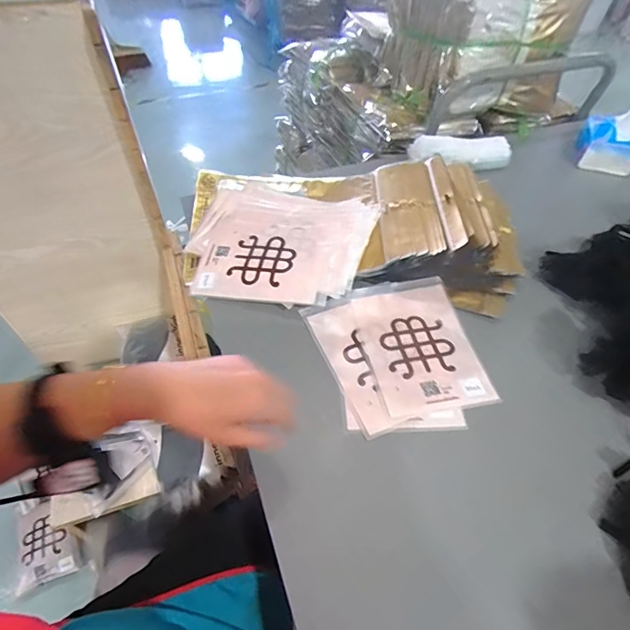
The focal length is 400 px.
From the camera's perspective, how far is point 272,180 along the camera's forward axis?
2.551 feet

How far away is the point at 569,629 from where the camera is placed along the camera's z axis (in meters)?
0.39

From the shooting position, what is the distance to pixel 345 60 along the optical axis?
1165mm

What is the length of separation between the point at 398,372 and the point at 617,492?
27.5cm

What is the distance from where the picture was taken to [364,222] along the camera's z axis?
26.51 inches

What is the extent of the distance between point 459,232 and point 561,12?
0.62m

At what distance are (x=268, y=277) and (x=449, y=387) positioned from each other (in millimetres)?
309

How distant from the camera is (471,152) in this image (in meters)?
0.83

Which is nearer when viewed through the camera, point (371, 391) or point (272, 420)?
point (272, 420)

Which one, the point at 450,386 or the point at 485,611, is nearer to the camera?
the point at 485,611

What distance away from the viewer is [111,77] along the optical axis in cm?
53.6

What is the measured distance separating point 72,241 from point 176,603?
0.56 meters

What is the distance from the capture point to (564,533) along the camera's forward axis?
1.438 ft

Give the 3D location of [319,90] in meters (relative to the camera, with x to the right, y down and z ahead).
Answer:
(0.012, -0.649, 1.165)

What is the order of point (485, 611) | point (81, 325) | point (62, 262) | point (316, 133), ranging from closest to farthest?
point (485, 611) < point (62, 262) < point (81, 325) < point (316, 133)

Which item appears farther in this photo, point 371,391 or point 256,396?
point 371,391

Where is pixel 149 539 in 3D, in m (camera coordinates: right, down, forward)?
(-0.290, 0.394, 0.708)

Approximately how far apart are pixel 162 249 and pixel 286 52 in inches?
38.75

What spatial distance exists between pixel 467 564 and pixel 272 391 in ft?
1.01

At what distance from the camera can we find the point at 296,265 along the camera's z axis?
0.64 metres

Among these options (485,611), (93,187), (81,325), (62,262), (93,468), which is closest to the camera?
(93,468)

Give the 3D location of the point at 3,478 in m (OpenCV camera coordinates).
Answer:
(-0.271, 0.142, 0.351)

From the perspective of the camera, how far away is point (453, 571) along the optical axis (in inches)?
17.88
